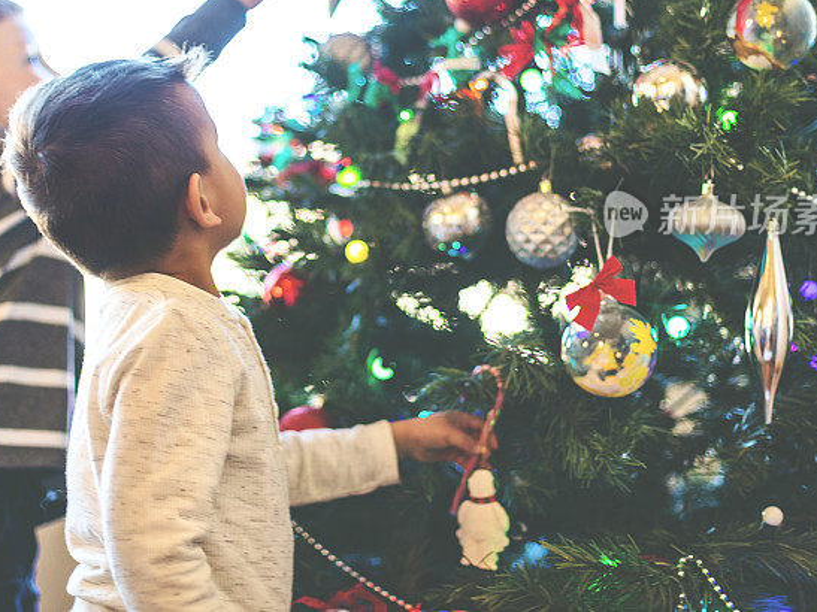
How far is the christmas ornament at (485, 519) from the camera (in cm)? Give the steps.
Endpoints: (483, 467), (483, 570)
Physical span ≈ 10.7 cm
Span in pixels = 570 - 467 = 103 px
Focal length ≈ 1010 px
Distance = focal length * physical span / span in pixels = 1010 * 10.7 / 103 = 104.9 cm
